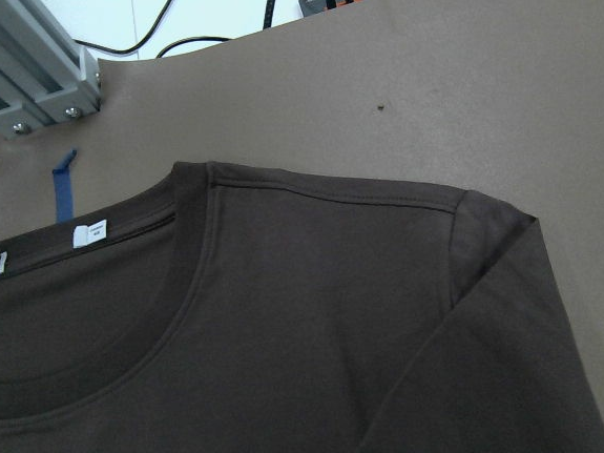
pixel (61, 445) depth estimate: 22.4 cm.
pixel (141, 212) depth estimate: 26.4 cm.
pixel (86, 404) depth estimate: 22.9 cm.
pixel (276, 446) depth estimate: 20.8 cm.
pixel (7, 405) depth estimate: 23.5 cm.
